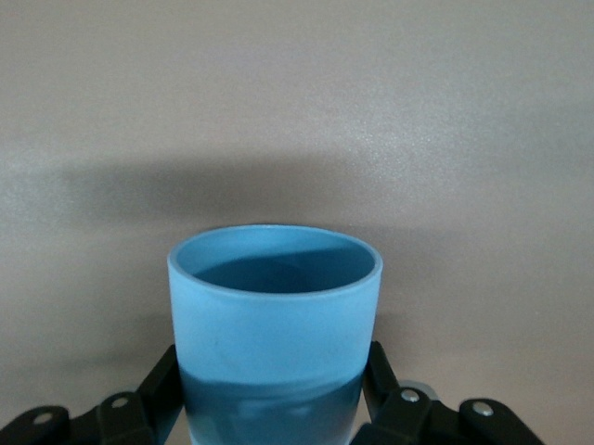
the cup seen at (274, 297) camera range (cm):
10
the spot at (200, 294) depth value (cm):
10
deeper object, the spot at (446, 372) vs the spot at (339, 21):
spot at (446, 372)
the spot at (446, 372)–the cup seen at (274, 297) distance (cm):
12
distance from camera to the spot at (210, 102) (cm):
15
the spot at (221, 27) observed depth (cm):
15
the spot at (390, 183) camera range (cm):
16
